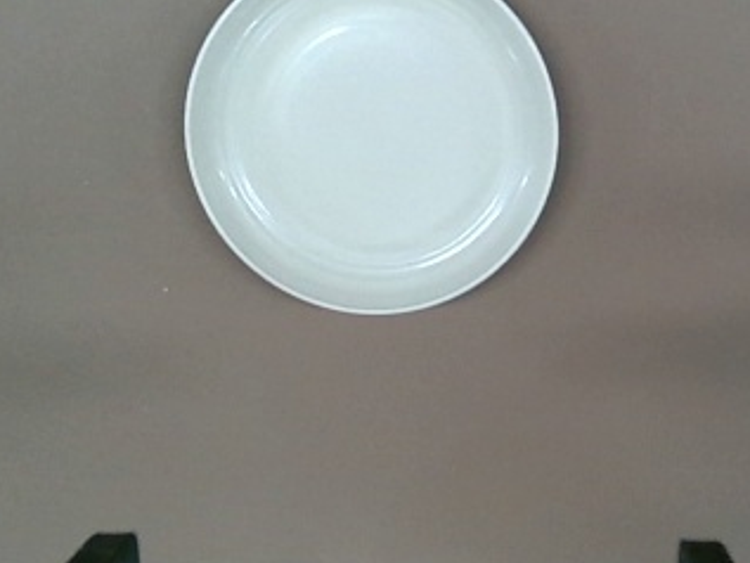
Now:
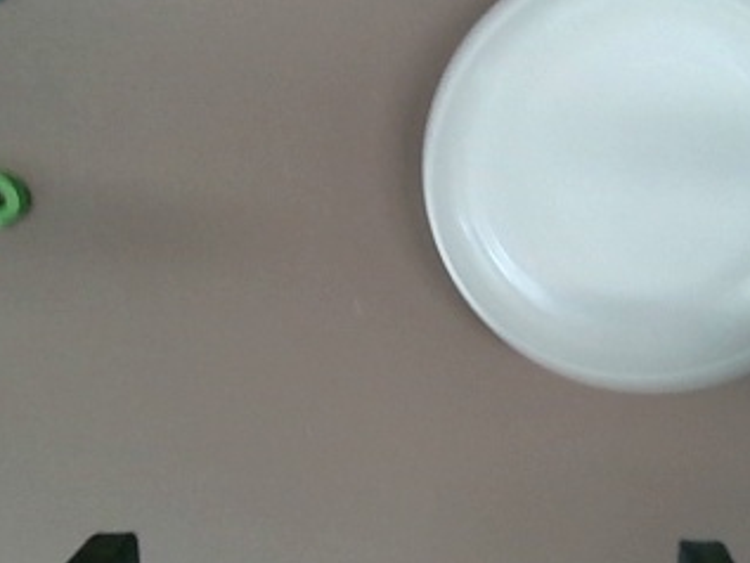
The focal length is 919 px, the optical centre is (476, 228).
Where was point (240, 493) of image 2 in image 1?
[96, 476]
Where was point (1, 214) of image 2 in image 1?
out of view
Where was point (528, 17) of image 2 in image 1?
[249, 22]
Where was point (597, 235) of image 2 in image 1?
[346, 194]
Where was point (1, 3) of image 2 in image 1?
out of view
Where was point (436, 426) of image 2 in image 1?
[252, 385]
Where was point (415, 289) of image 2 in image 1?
[210, 266]
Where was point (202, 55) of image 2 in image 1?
out of view
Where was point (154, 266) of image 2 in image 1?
out of view
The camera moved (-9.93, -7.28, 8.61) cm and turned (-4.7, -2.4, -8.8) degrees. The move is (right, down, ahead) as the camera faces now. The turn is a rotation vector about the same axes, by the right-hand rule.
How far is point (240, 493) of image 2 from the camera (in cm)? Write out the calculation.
Same point in image 1: (96, 476)
Lens distortion: small
With the camera's turn undone = (96, 476) rotated by (4.7, 2.4, 8.8) degrees = (119, 338)
Disparity in y = 338 - 493 = -155 px
Pixels from centre = 338 - 228 = 110 px
Depth = (focal length * move down - pixels from centre * move ahead) / disparity = (919 * (-7.28) - 110 * 8.61) / (-155) = (-6690.32 - 947.1) / (-155) = -7637.42 / (-155) = 49.3 cm
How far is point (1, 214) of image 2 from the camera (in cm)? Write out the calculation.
Same point in image 1: out of view, so can't triangulate
Depth ≈ 44.2 cm
